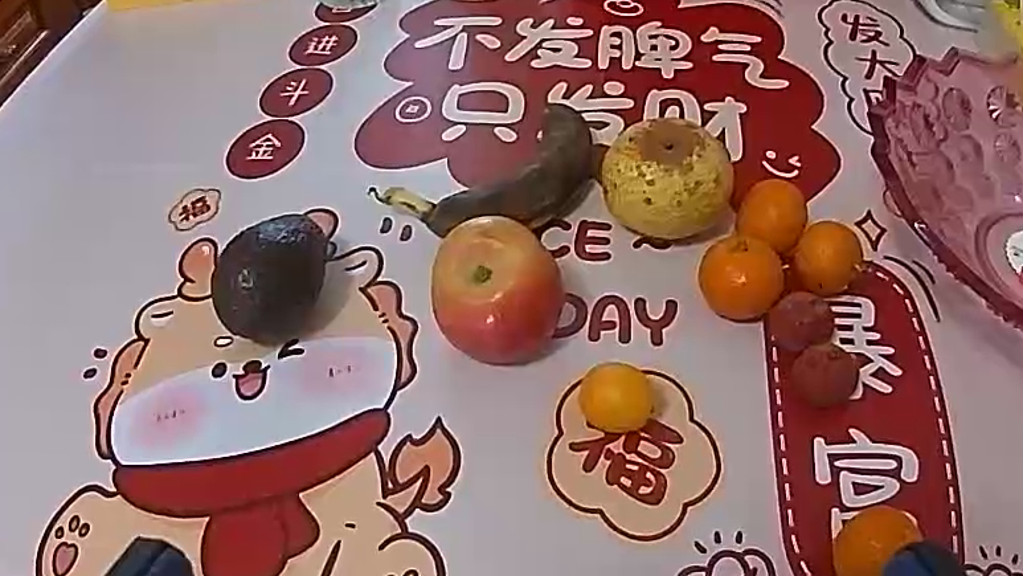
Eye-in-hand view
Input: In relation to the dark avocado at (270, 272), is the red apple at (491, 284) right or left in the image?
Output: right
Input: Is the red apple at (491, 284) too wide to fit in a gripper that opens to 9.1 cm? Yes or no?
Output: no
